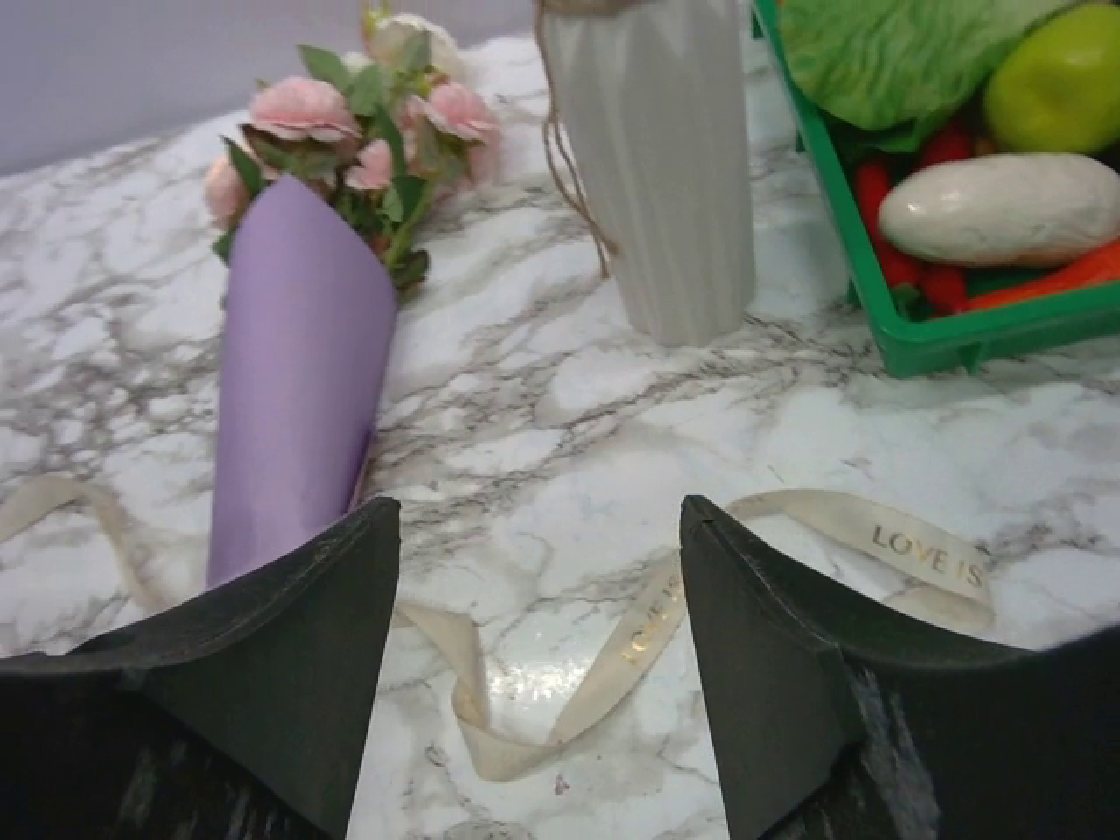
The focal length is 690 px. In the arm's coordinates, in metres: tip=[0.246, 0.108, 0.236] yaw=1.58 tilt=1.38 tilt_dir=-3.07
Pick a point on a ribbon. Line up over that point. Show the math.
Ribbon: pixel (657, 613)
Where the gripper would land: (677, 674)
Offset right in the picture ≈ -0.008 m
Offset up in the picture ≈ 0.030 m
Picture right, in the arm's axes = (cos(yaw), sin(yaw)) = (cos(1.58), sin(1.58)) = (-0.009, 1.000)
Picture up, in the arm's axes = (-sin(yaw), cos(yaw)) = (-1.000, -0.009)
Move = offset right * picture right + offset up * picture up = -0.008 * (-0.009, 1.000) + 0.030 * (-1.000, -0.009) = (-0.030, -0.008) m
New position = tip + move = (0.246, 0.108) + (-0.030, -0.008) = (0.216, 0.100) m
Distance to move = sqrt((-0.030)^2 + (-0.008)^2) = 0.031 m
Lined up before moving (within 0.02 m)? 0.031 >= 0.02, so no
